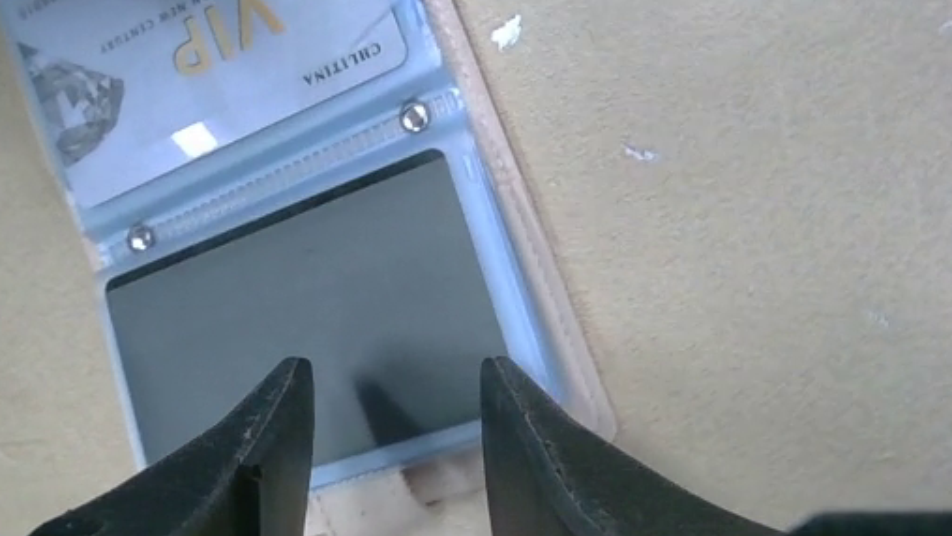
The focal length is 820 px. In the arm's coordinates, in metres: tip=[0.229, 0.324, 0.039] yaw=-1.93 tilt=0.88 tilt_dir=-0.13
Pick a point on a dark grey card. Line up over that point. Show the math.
Dark grey card: pixel (345, 285)
Going straight down, the gripper lands at: (428, 354)
Error right in the image ≈ -0.018 m
Error up in the image ≈ 0.015 m
Image right, in the arm's axes = (cos(yaw), sin(yaw)) = (cos(-1.93), sin(-1.93)) = (-0.352, -0.936)
Image up, in the arm's axes = (-sin(yaw), cos(yaw)) = (0.936, -0.352)
Move = error right × image right + error up × image up = -0.018 × (-0.352, -0.936) + 0.015 × (0.936, -0.352) = (0.020, 0.012) m
Target = tip + move = (0.229, 0.324) + (0.020, 0.012) = (0.249, 0.336) m
Length of the move = √(0.020² + 0.012²) = 0.023 m
Lined up already (within 0.02 m)? 0.023 ≥ 0.02, so no
